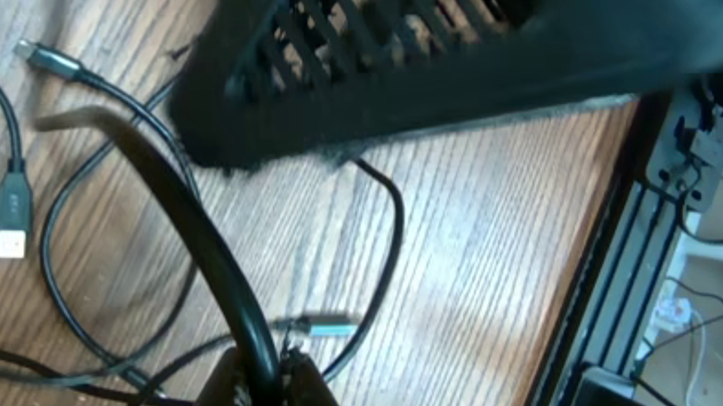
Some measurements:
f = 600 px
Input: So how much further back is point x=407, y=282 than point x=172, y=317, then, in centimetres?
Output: Taking point x=172, y=317 as the reference, point x=407, y=282 is farther away by 6.7 centimeters.
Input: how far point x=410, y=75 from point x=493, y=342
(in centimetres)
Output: In the real scene, point x=410, y=75 and point x=493, y=342 are separated by 36.6 centimeters, point to point.
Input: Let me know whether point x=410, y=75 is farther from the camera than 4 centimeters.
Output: yes
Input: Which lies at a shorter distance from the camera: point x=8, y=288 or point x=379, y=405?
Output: Between point x=8, y=288 and point x=379, y=405, the one that comes first in depth is point x=8, y=288.
